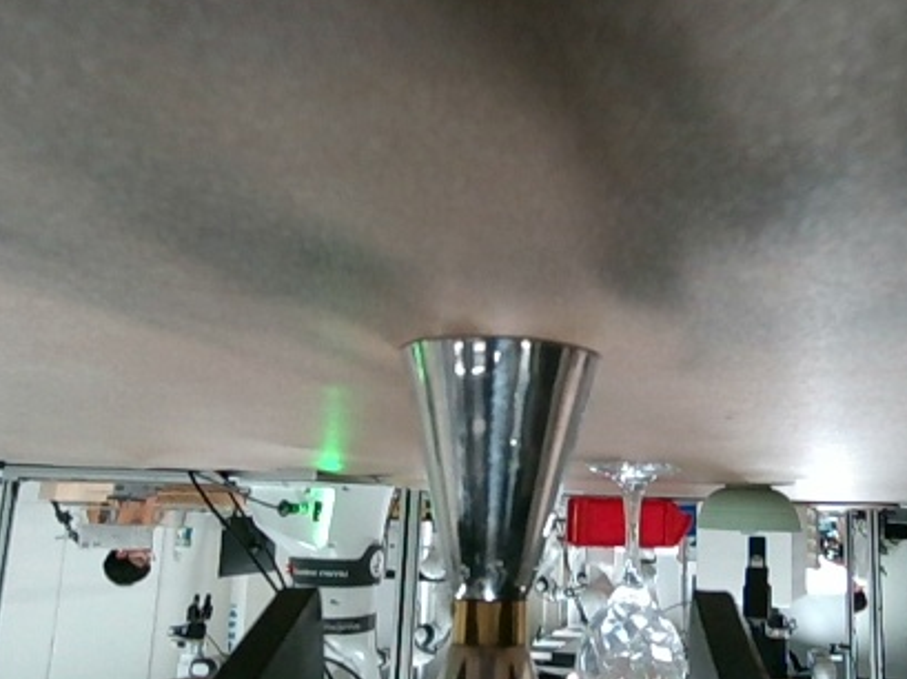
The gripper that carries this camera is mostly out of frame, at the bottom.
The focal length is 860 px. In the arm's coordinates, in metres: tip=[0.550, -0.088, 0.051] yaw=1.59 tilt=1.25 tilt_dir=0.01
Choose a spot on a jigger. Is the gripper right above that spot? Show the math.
Jigger: at (488, 546)
Spot straight below the gripper: (503, 637)
Gap right in the image ≈ -0.003 m
Gap up in the image ≈ 0.002 m
Image right, in the arm's axes = (cos(yaw), sin(yaw)) = (cos(1.59), sin(1.59)) = (-0.019, 1.000)
Image up, in the arm's axes = (-sin(yaw), cos(yaw)) = (-1.000, -0.019)
Move = gap right * image right + gap up * image up = -0.003 * (-0.019, 1.000) + 0.002 * (-1.000, -0.019) = (-0.002, -0.003) m
New position = tip + move = (0.550, -0.088) + (-0.002, -0.003) = (0.548, -0.091) m
Distance to move = sqrt((-0.002)^2 + (-0.003)^2) = 0.004 m
Lined up (within 0.02 m)? 0.004 < 0.02, so yes
